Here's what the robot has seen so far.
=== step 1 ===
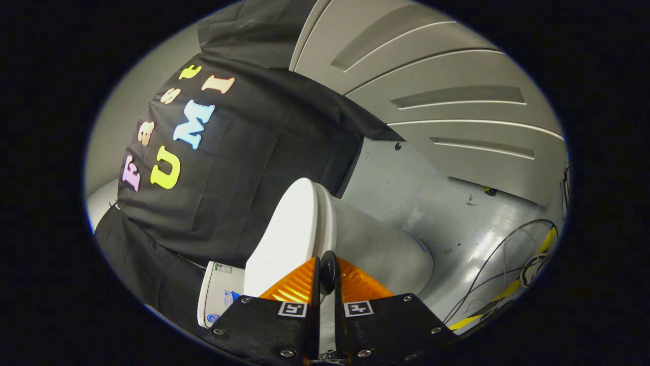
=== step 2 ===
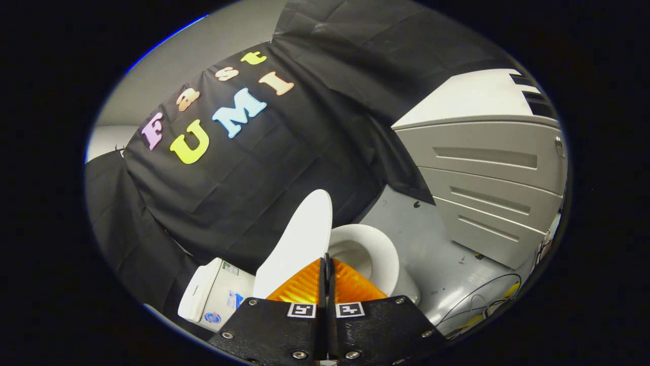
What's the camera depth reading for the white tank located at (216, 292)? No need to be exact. Seen from the camera, the white tank located at (216, 292) lies at a depth of 28 centimeters.
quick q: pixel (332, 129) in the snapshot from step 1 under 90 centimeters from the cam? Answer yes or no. No.
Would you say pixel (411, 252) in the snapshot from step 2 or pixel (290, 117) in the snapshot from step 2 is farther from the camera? Of pixel (411, 252) in the snapshot from step 2 and pixel (290, 117) in the snapshot from step 2, the one farther from the camera is pixel (290, 117) in the snapshot from step 2.
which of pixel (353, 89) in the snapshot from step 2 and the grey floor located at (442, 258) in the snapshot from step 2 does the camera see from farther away Of pixel (353, 89) in the snapshot from step 2 and the grey floor located at (442, 258) in the snapshot from step 2, the one sitting further away is pixel (353, 89) in the snapshot from step 2.
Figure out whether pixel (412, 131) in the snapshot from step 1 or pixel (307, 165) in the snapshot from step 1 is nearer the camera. Depth-wise, of pixel (307, 165) in the snapshot from step 1 and pixel (412, 131) in the snapshot from step 1, the nearer is pixel (412, 131) in the snapshot from step 1.
